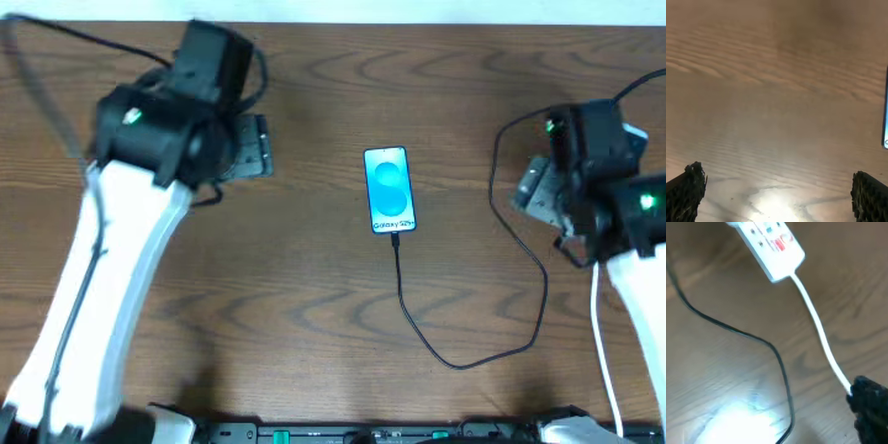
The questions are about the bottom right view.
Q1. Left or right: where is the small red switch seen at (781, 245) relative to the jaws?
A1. Should be right.

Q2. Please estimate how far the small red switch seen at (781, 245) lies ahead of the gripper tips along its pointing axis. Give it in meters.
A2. Roughly 0.271 m.

